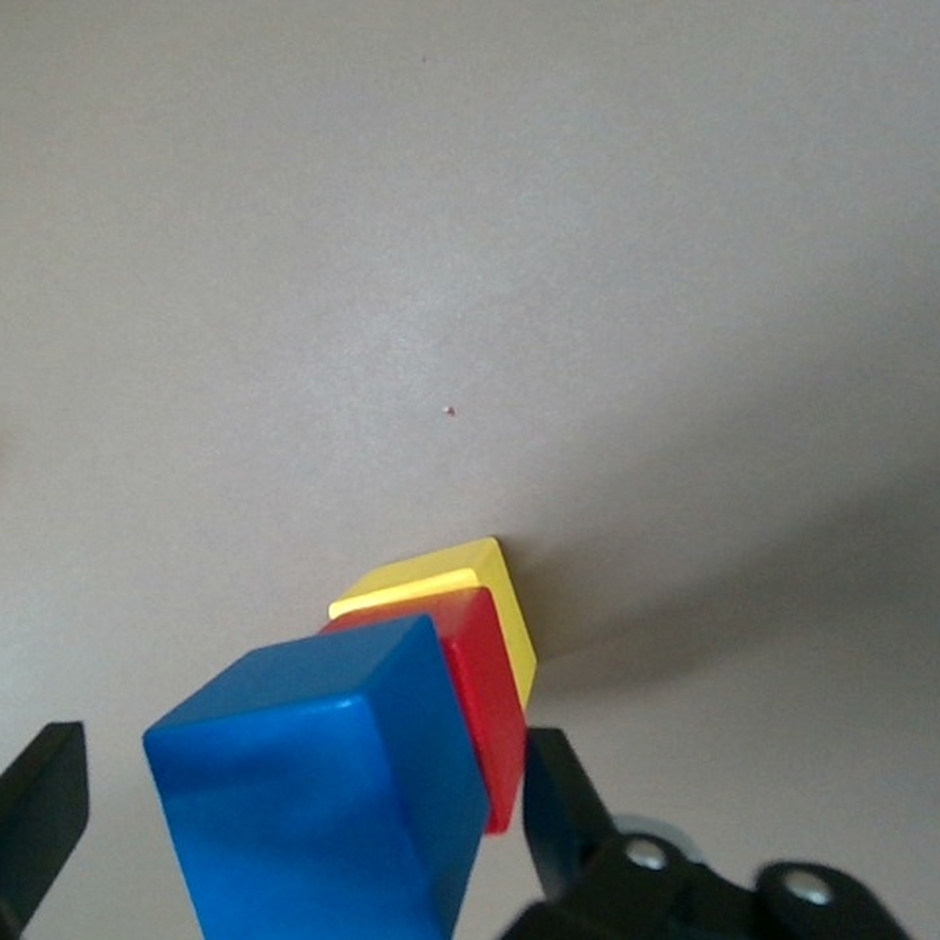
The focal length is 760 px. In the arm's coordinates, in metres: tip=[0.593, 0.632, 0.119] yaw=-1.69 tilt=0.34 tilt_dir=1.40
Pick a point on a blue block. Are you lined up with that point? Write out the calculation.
Blue block: at (316, 774)
Spot straight below the gripper: (313, 748)
Offset right in the image ≈ 0.010 m
Offset up in the image ≈ 0.007 m (measured parallel to the ground, though from here the point appears below the landing spot)
Image right, in the arm's axes = (cos(yaw), sin(yaw)) = (cos(-1.69), sin(-1.69)) = (-0.119, -0.993)
Image up, in the arm's axes = (-sin(yaw), cos(yaw)) = (0.993, -0.119)
Move = offset right × image right + offset up × image up = 0.010 × (-0.119, -0.993) + 0.007 × (0.993, -0.119) = (0.006, -0.011) m
Goal = tip + move = (0.593, 0.632) + (0.006, -0.011) = (0.599, 0.621) m
Length of the move = √(0.006² + (-0.011)²) = 0.013 m
Lined up (within 0.02 m)? 0.013 < 0.02, so yes
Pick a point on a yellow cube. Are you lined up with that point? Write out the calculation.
Yellow cube: at (465, 566)
Spot straight below the gripper: (313, 748)
Offset right in the image ≈ 0.015 m
Offset up in the image ≈ 0.023 m
Image right, in the arm's axes = (cos(yaw), sin(yaw)) = (cos(-1.69), sin(-1.69)) = (-0.119, -0.993)
Image up, in the arm's axes = (-sin(yaw), cos(yaw)) = (0.993, -0.119)
Move = offset right × image right + offset up × image up = 0.015 × (-0.119, -0.993) + 0.023 × (0.993, -0.119) = (0.021, -0.018) m
Goal = tip + move = (0.593, 0.632) + (0.021, -0.018) = (0.614, 0.614) m
Length of the move = √(0.021² + (-0.018)²) = 0.028 m
Lined up (within 0.02 m)? 0.028 ≥ 0.02, so no
